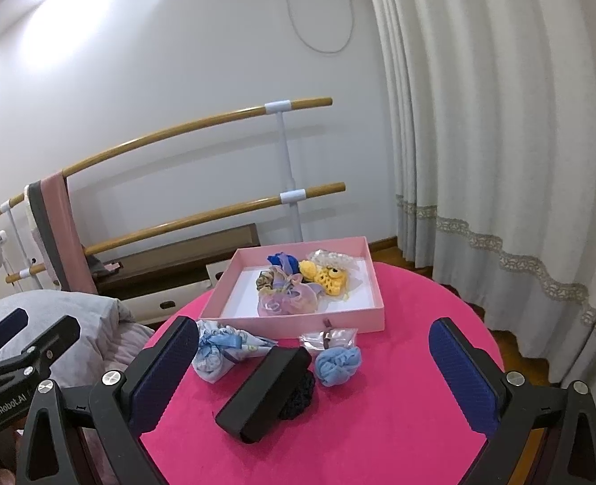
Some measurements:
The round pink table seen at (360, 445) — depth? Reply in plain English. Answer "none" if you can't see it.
The round pink table seen at (360, 445) is at a depth of 233 millimetres.
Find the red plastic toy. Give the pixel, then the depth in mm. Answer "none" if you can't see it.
none
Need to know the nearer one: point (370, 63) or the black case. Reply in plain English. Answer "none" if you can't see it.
In the comparison between point (370, 63) and the black case, the closer to the camera is the black case.
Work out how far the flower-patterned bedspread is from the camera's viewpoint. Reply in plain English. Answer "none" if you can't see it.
none
